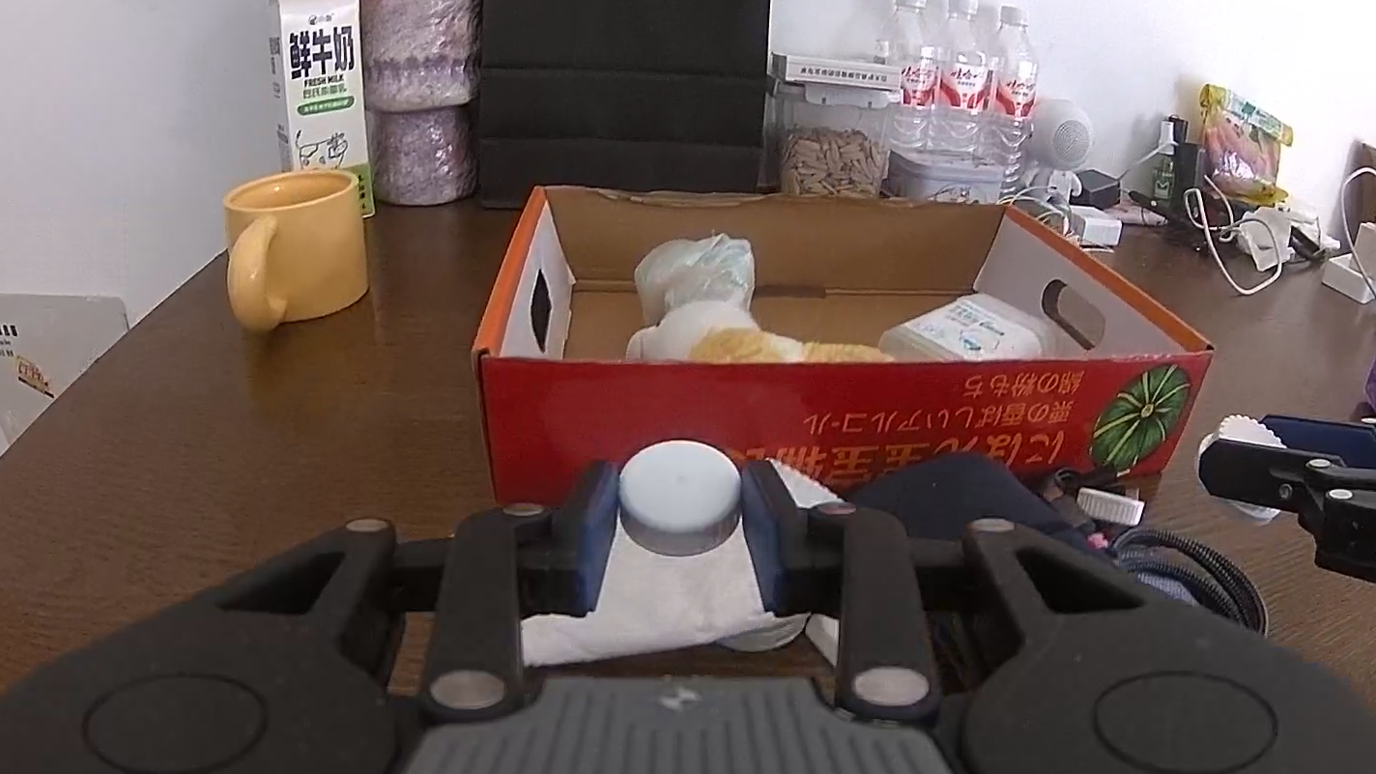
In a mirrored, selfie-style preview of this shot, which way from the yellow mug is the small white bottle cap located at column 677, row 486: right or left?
Left.
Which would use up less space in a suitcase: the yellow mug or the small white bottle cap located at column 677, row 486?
The small white bottle cap.
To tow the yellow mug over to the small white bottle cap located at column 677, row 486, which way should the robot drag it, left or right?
Right.
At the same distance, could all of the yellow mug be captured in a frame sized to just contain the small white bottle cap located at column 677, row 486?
No.
